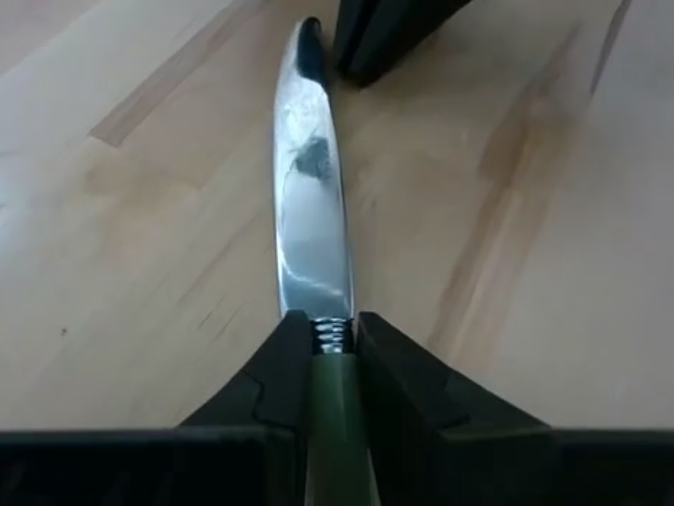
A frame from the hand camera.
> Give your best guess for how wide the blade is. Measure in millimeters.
16 millimetres
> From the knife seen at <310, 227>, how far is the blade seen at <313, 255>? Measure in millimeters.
7 millimetres
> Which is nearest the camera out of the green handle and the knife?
the green handle
